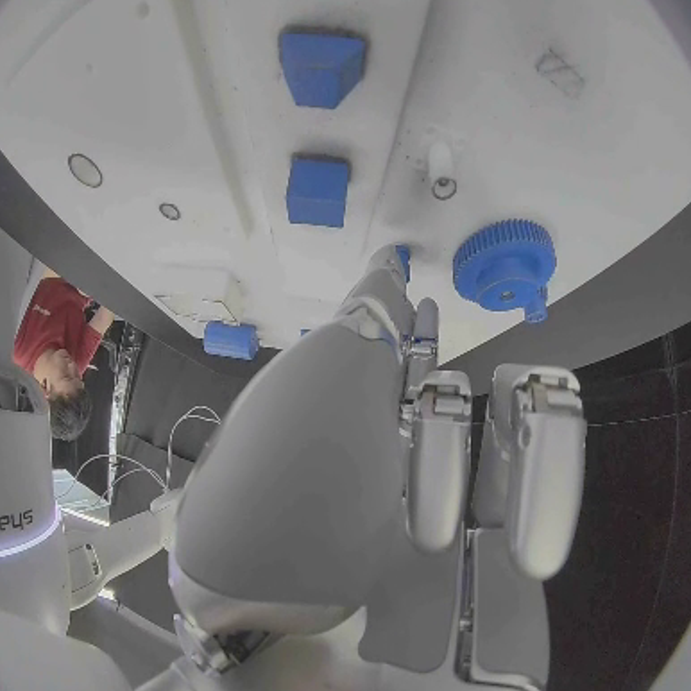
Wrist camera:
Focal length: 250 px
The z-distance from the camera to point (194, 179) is 8.6 cm.
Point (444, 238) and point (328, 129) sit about 8.1 cm from each other.
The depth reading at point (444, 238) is 12.3 cm.
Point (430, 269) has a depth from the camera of 14.9 cm.
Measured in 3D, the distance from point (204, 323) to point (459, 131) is 31.0 cm.
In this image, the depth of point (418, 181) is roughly 9.4 cm.
